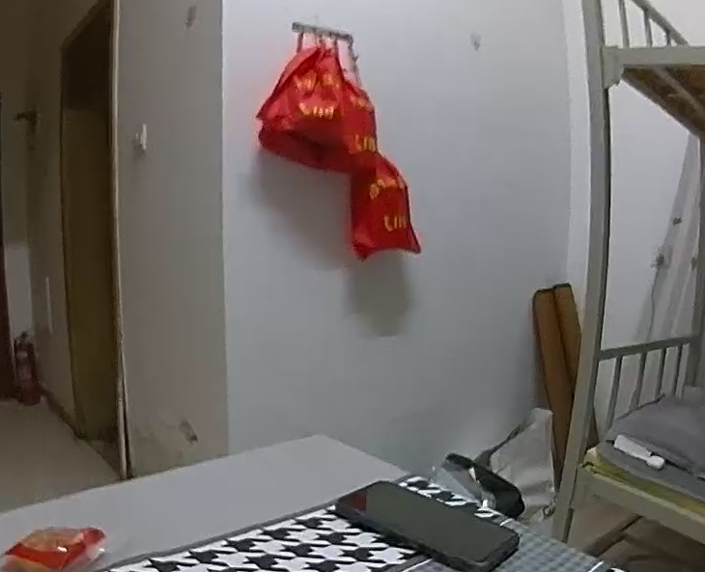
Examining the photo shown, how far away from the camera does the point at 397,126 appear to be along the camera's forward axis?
1.784 metres

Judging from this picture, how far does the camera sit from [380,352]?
180.0 cm

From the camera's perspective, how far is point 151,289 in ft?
5.991

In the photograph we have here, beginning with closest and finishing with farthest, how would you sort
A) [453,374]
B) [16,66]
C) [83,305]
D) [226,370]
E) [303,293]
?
[226,370] → [303,293] → [453,374] → [83,305] → [16,66]

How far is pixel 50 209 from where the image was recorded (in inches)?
111.96

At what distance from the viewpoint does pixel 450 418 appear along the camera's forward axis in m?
2.053

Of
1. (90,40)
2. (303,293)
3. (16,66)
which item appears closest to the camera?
(303,293)

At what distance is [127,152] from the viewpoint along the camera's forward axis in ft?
6.301

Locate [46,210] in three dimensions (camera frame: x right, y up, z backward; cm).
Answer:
(-160.3, 49.3, -292.2)

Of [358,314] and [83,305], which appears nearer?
[358,314]

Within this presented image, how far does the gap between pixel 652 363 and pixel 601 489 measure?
2.415 feet

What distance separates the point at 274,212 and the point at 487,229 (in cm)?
88.1

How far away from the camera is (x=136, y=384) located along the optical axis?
1.996m

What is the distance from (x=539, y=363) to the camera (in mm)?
2400

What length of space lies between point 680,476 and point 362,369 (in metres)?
0.954

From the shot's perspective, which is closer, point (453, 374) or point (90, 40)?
point (453, 374)

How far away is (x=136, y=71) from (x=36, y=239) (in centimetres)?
184.0

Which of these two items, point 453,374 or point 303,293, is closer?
point 303,293

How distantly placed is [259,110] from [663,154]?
1588mm

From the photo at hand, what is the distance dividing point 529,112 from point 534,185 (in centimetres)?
29.5

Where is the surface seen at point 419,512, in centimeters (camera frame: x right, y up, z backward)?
(6.4, -20.1, -50.8)

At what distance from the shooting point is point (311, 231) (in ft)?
5.264

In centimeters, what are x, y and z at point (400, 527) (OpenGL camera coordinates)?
(4.4, -20.3, -47.8)
